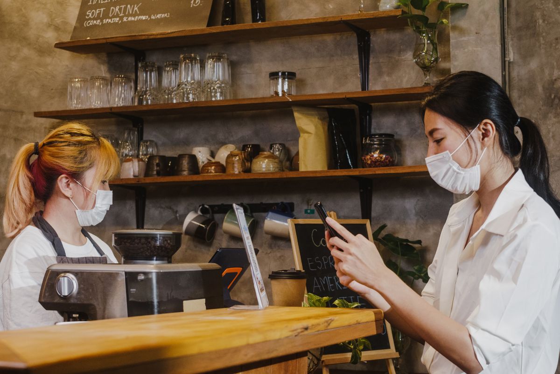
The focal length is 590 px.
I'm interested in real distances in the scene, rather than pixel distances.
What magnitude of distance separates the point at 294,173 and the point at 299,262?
52cm

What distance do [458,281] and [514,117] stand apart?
511 mm

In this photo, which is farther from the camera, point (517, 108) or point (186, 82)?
point (186, 82)

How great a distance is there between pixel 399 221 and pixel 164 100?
5.18 ft

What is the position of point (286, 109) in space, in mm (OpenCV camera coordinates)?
(41, -473, 3615)

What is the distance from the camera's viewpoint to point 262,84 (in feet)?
12.1

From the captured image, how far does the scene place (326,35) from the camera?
3551 millimetres

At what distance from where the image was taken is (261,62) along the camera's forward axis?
12.1 feet

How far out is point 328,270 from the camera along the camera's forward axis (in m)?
3.07

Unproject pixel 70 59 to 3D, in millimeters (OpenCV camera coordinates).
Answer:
(-1444, -881, 4094)

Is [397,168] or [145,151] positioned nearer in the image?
[397,168]

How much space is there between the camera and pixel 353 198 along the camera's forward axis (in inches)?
137

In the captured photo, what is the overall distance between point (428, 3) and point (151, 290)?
2.32 meters

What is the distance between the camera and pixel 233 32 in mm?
3473

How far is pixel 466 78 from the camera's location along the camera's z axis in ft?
5.62

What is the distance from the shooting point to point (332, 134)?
330 centimetres

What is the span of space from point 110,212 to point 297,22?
175 cm

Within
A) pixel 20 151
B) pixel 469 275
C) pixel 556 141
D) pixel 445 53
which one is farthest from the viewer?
pixel 445 53

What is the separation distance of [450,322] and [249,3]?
2.79 metres

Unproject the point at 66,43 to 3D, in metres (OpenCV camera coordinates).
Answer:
(-1.34, -0.90, 3.72)

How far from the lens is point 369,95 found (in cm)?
315

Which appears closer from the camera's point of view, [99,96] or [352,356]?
[352,356]

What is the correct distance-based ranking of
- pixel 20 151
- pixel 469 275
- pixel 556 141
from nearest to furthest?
pixel 469 275 < pixel 20 151 < pixel 556 141
